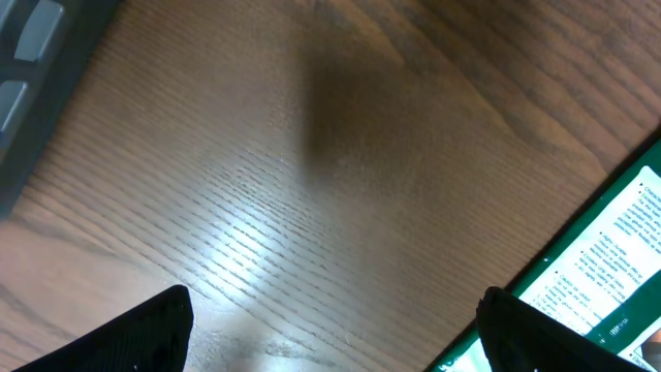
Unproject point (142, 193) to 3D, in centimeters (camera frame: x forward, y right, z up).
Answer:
(19.9, -11.4, -0.4)

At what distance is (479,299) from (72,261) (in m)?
0.26

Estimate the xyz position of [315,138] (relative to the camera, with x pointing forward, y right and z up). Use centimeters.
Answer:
(19.6, -1.0, 2.8)

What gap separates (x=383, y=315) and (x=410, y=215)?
0.222 ft

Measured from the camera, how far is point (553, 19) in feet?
0.62

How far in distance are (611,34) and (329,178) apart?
181 mm

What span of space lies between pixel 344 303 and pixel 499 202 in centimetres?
11.5

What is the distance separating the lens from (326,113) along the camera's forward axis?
19.4 centimetres

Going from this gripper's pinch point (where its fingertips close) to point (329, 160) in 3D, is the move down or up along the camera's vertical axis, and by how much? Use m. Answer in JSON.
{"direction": "up", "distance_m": 0.049}

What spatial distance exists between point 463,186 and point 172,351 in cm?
17.3

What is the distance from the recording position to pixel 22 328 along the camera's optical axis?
0.693ft

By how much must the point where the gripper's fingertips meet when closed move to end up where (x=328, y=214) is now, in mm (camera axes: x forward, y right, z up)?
(108, -2, 17)

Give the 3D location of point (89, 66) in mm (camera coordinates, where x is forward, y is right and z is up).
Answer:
(187, -137, 68)

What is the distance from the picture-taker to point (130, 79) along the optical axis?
0.617 ft

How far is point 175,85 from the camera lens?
0.621 feet

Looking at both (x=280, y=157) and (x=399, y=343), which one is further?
(x=399, y=343)

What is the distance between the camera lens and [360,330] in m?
0.22

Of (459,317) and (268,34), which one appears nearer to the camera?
(268,34)

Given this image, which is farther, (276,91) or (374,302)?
(374,302)

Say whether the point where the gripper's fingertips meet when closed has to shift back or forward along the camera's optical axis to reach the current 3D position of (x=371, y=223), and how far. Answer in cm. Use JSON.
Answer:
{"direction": "forward", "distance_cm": 11.0}

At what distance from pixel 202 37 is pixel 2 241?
0.570ft

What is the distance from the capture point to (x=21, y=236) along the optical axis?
7.93 inches

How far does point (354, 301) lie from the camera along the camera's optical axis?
0.21 m

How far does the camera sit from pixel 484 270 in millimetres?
211

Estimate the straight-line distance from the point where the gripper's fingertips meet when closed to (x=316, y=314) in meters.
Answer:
0.13
